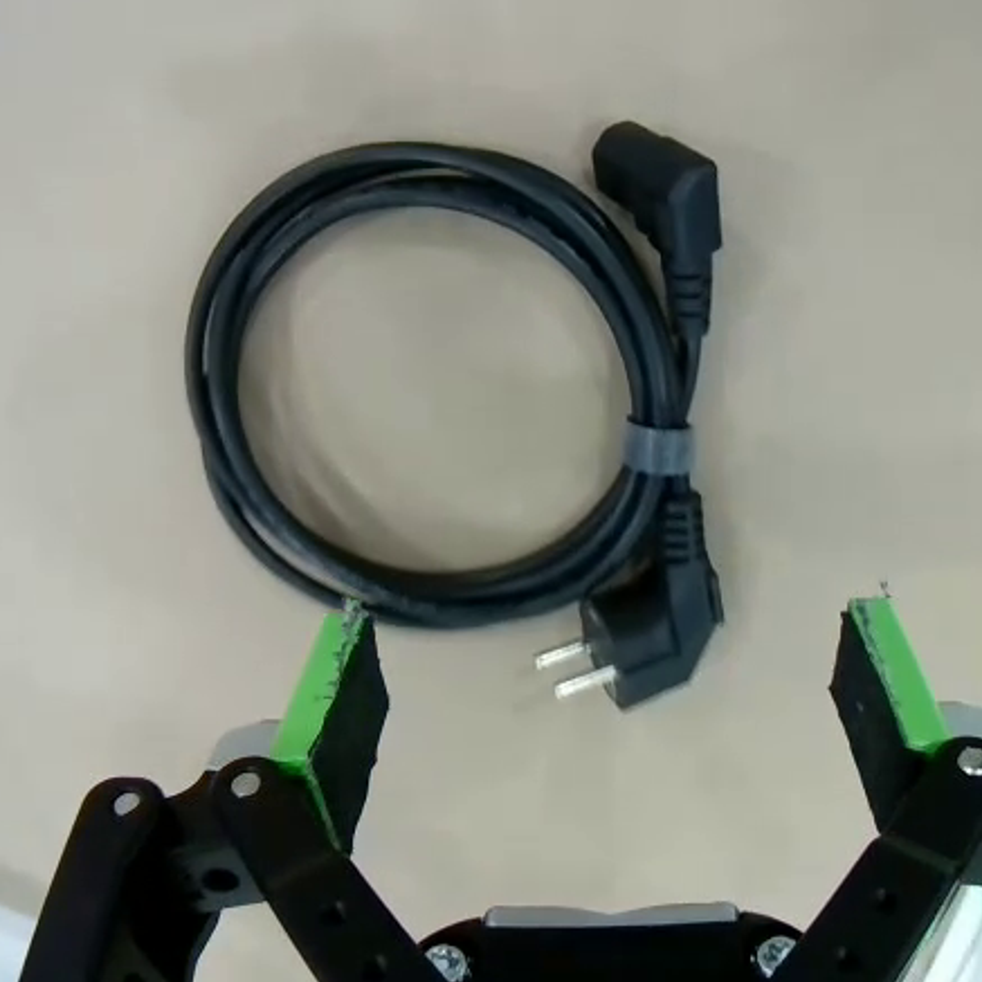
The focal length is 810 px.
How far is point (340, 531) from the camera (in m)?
0.25
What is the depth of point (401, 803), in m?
0.28
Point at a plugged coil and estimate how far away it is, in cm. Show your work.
Pixel: (657, 450)
Edge pixels: (451, 145), (454, 626)
Span in pixels = √((454 − 451)² + (626 − 145)²) = 481 px
Physical span ≈ 14.2 cm
Depth = focal length × physical span ÷ span in pixels = 810 × 14.2 ÷ 481 = 23.9 cm
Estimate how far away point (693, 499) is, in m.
0.23
